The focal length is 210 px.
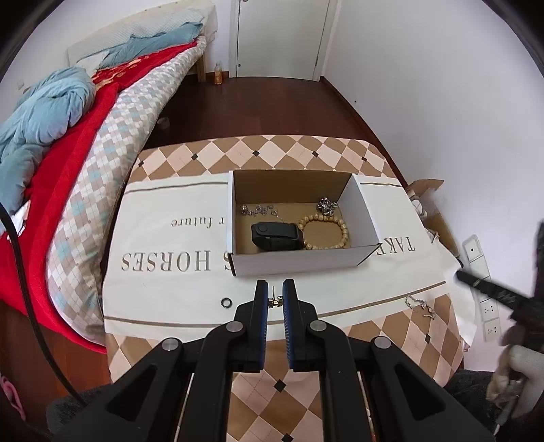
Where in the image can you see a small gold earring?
[275, 301]

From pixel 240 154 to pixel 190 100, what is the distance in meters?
1.443

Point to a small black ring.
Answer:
(225, 301)

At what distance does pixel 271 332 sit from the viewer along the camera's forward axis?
23.3cm

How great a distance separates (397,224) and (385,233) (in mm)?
42

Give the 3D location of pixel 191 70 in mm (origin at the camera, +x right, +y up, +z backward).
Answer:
(-796, 1558, -1464)

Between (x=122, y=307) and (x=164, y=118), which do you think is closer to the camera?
(x=122, y=307)

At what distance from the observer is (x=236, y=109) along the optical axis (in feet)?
4.226

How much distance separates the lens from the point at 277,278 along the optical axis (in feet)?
0.879

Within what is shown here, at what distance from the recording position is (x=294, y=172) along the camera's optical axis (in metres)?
0.277

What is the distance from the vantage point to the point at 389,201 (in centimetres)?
36.4

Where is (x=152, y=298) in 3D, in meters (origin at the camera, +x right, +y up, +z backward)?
(-0.161, -0.090, -0.233)

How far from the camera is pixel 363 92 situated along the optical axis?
117.4cm

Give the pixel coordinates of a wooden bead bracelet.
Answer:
(326, 232)

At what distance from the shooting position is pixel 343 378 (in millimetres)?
47

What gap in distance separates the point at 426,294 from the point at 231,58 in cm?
220.5

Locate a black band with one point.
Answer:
[276,235]

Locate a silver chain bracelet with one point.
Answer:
(421, 305)

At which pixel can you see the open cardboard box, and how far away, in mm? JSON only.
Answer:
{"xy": [299, 262], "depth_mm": 243}

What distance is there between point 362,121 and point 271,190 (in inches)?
54.49

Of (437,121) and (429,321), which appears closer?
(429,321)

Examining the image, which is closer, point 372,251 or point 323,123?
point 372,251

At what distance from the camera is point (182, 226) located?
29.1cm
